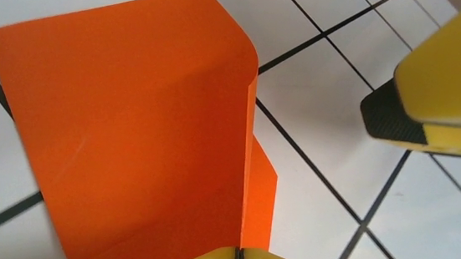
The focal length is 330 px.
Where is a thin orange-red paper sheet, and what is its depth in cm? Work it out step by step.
Location: (131, 94)
Opposite edges: (34, 172), (254, 96)
Size in pixels = sqrt((254 - 34)**2 + (172 - 96)**2) = 233 px
Real size ~ 10.7 cm
Depth = focal length * real size / size in pixels = 330 * 10.7 / 233 = 15.2 cm
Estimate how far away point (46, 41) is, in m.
0.137
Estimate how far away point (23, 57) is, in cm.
12.9
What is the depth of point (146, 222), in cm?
12.2
